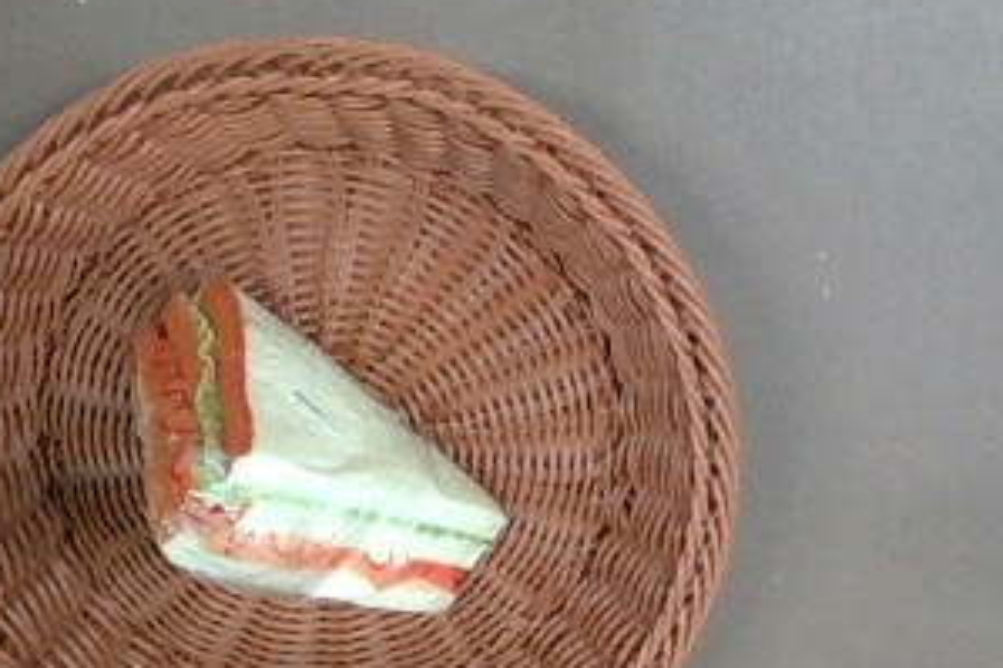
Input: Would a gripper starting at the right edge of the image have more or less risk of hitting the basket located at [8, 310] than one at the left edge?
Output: less
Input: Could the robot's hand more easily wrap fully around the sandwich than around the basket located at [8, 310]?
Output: yes
